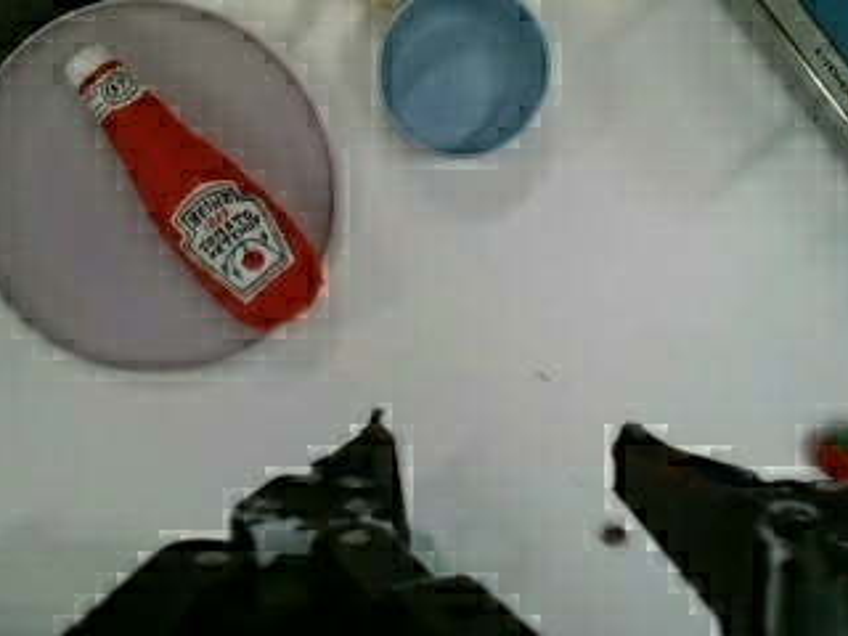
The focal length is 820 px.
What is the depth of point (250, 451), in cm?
56.1
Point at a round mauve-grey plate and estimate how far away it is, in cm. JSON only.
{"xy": [43, 250], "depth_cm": 54.8}
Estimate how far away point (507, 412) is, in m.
0.56
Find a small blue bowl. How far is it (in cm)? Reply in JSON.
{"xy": [465, 72], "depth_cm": 55.4}
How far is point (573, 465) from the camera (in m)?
0.56
